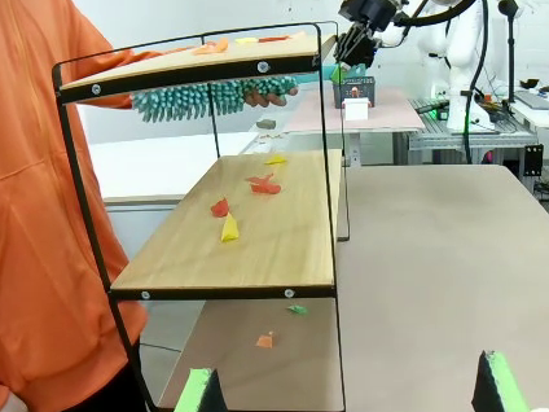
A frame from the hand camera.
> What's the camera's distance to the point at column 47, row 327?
It's 56.5 centimetres away.
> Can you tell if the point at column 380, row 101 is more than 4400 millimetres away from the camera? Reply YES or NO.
NO
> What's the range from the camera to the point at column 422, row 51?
Depth: 277.8 centimetres.
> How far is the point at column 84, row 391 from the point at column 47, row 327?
approx 13.0 centimetres
